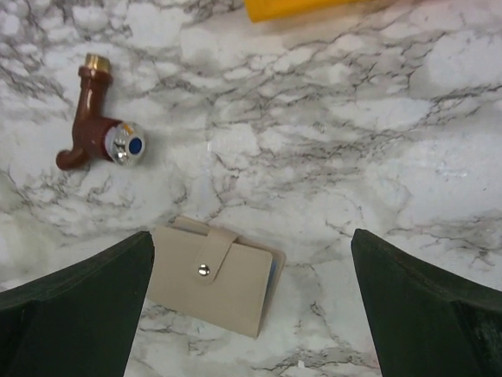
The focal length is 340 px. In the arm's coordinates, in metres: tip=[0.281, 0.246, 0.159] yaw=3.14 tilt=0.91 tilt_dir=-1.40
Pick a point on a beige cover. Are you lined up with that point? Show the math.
Beige cover: at (225, 298)
Spot straight below the gripper: (294, 219)
Gap right in the picture ~ -0.057 m
Gap up in the picture ~ -0.064 m
Picture right, in the arm's axes = (cos(yaw), sin(yaw)) = (cos(3.14), sin(3.14)) = (-1.000, 0.002)
Picture up, in the arm's axes = (-sin(yaw), cos(yaw)) = (-0.002, -1.000)
Move = gap right * picture right + gap up * picture up = -0.057 * (-1.000, 0.002) + (-0.064) * (-0.002, -1.000) = (0.057, 0.064) m
Target = tip + move = (0.281, 0.246) + (0.057, 0.064) = (0.338, 0.310) m
Distance to move = sqrt(0.057**2 + 0.064**2) = 0.086 m
Lined up (within 0.02 m)? 0.086 >= 0.02, so no
